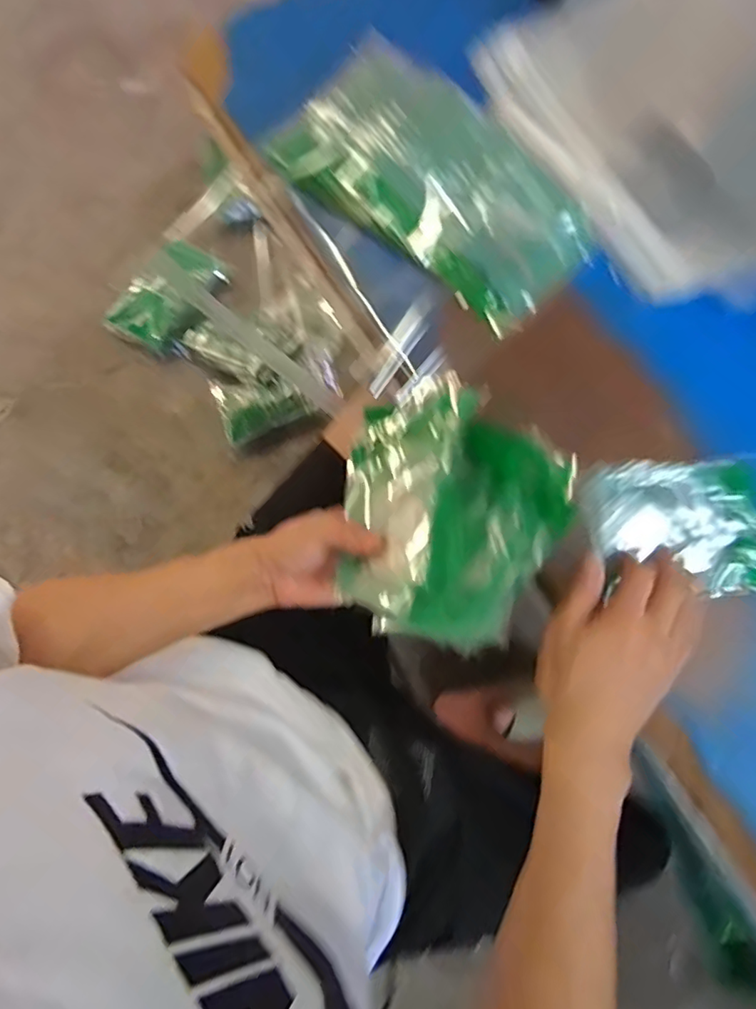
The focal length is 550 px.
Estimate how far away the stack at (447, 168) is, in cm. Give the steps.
Edge pixels: (321, 88), (552, 293)
Real size ≈ 28.3 cm
Size in pixels = √((552 - 321)² + (293 - 88)²) = 309 px
Distance from the camera = focal length × real size / size in pixels = 550 × 28.3 / 309 = 50.4 cm
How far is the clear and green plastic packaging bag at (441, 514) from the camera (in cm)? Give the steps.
Edge pixels: (456, 376), (456, 652)
Real size ≈ 20.0 cm
Size in pixels = 652 - 376 = 276 px
Distance from the camera = focal length × real size / size in pixels = 550 × 20.0 / 276 = 39.9 cm
